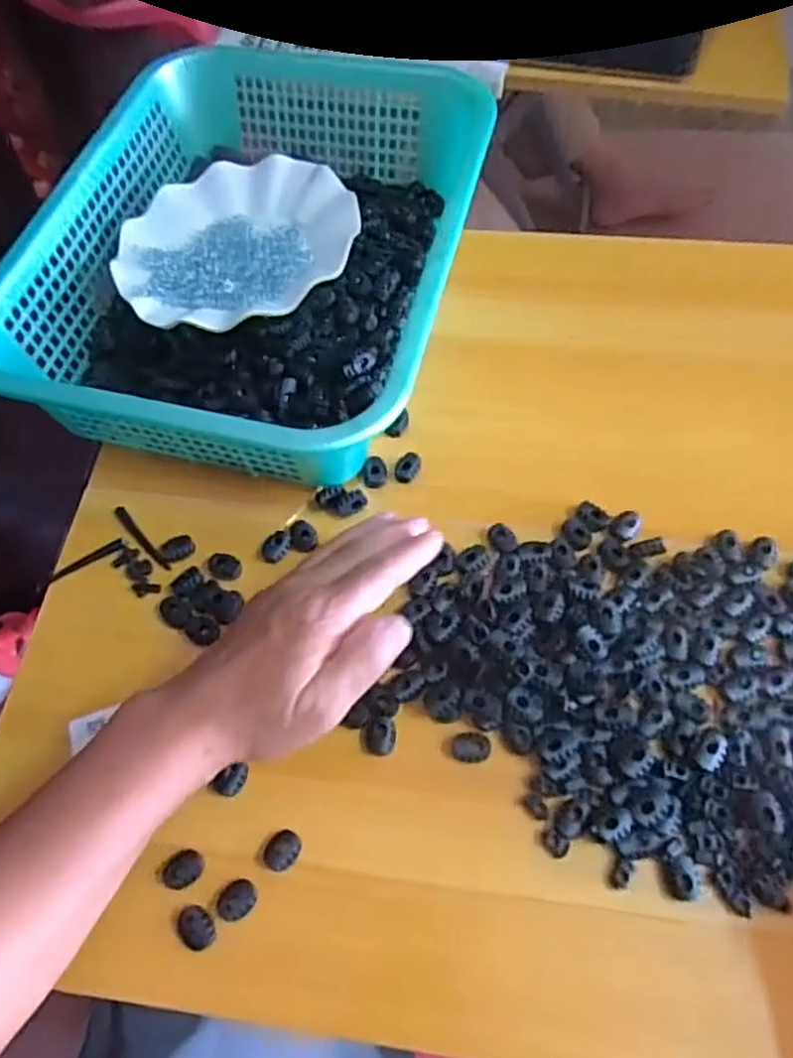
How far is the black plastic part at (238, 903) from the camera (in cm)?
38.4
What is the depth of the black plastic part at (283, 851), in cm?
39.7
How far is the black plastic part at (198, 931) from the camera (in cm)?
37.9
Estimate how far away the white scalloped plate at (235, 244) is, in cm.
55.0
